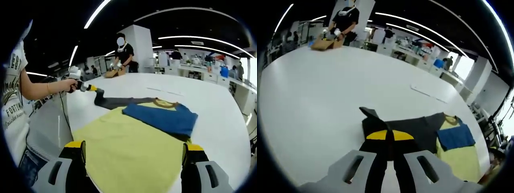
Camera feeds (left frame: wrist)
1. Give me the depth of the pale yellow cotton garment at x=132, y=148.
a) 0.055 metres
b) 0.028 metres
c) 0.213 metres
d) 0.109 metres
c
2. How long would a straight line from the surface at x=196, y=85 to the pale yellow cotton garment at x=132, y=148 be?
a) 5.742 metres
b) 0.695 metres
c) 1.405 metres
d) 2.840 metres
b
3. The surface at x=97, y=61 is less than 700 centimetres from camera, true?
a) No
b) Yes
b
